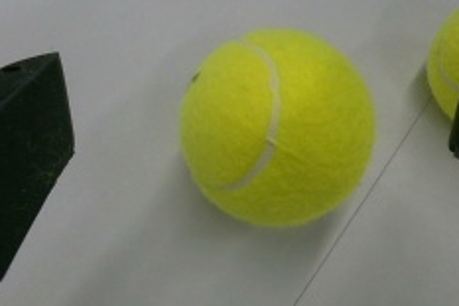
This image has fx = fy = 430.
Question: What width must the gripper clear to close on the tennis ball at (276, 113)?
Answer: 6.0 centimeters, roughly.

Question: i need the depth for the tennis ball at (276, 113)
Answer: That's 11.8 centimeters.

